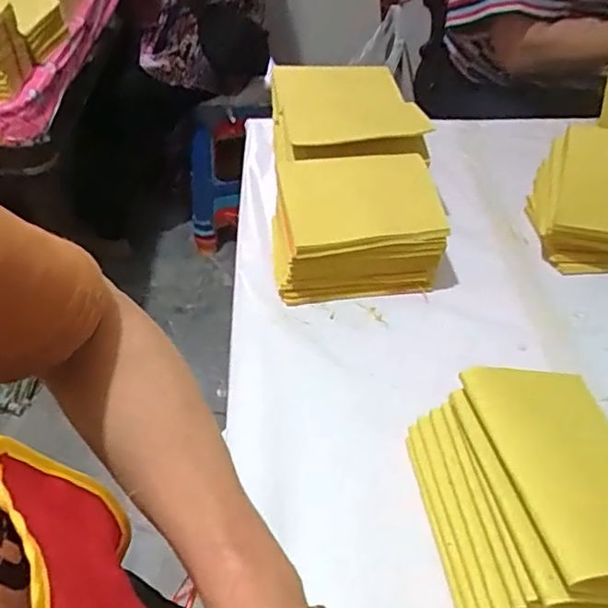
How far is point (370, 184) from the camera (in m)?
0.667
